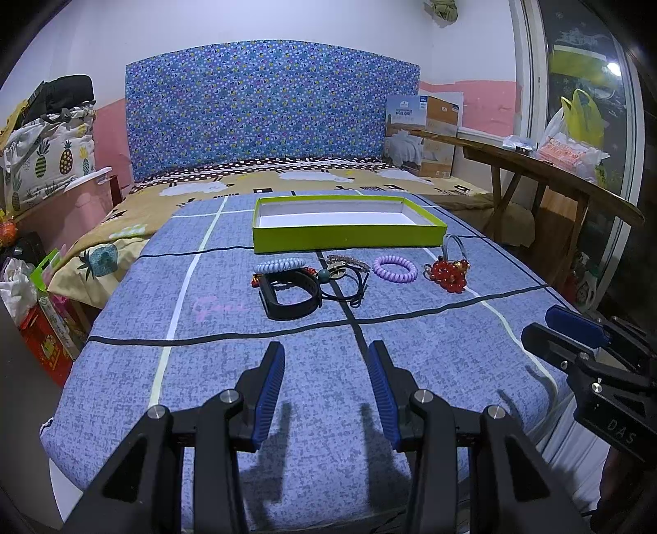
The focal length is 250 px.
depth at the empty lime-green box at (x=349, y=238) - 32.2 cm
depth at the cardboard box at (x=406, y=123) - 126.8 cm
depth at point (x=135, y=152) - 105.9 cm
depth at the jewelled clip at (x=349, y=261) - 29.8 cm
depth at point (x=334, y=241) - 32.0 cm
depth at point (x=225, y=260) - 29.1 cm
